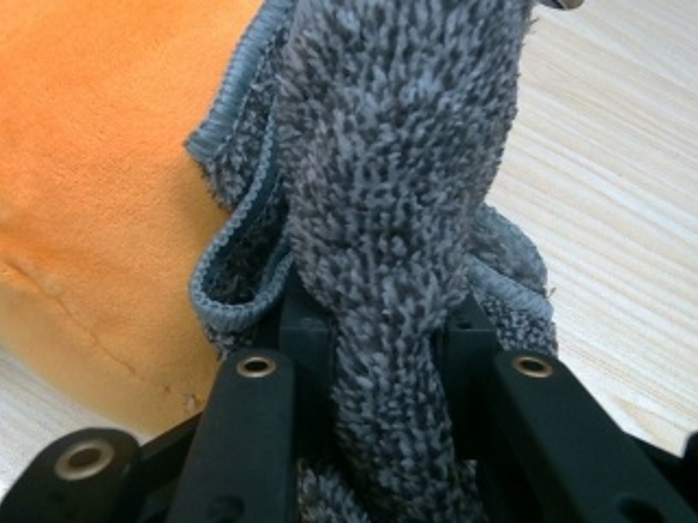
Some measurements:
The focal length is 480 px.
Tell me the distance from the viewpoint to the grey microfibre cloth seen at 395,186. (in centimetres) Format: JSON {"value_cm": 7.0}
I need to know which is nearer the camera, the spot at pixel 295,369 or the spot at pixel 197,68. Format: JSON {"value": "spot at pixel 295,369"}
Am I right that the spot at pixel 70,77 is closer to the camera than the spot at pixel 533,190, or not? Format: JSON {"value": true}
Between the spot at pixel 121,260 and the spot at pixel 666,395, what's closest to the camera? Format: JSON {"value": "spot at pixel 121,260"}
